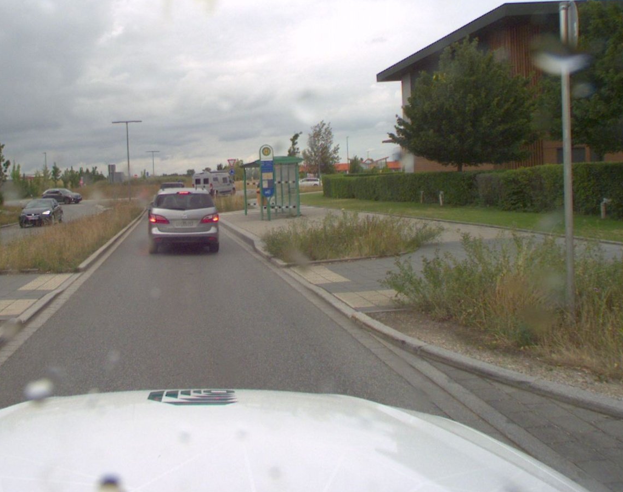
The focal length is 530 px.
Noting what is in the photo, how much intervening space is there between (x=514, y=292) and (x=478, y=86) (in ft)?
61.4

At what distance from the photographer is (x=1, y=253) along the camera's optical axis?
32.3ft

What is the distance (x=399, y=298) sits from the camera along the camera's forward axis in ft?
23.6

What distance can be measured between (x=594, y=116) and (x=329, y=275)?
7.88 metres

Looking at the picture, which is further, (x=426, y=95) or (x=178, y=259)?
(x=426, y=95)

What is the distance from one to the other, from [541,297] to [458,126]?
1699 cm

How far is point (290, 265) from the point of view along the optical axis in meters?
10.4

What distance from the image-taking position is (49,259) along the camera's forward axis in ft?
31.9

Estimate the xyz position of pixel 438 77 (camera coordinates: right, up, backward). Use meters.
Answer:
(4.98, 6.99, -23.46)

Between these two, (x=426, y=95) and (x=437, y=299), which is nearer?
(x=437, y=299)

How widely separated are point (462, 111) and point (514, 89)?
2174mm

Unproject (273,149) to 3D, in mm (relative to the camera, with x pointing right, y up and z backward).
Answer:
(-1640, 3731, -20867)

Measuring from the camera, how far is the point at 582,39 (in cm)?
1455

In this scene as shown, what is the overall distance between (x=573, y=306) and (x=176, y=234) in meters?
8.22

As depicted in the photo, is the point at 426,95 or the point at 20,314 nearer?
the point at 20,314

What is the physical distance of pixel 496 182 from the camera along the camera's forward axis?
68.1ft

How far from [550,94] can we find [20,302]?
14171mm

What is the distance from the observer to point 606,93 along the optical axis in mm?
12950

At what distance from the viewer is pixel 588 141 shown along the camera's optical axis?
45.7 ft

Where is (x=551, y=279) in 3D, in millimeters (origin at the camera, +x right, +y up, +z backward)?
(2357, -302, -6339)

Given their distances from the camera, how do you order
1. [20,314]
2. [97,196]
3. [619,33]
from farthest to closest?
[97,196], [619,33], [20,314]

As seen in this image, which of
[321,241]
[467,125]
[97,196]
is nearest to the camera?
[321,241]

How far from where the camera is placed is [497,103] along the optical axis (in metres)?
21.6
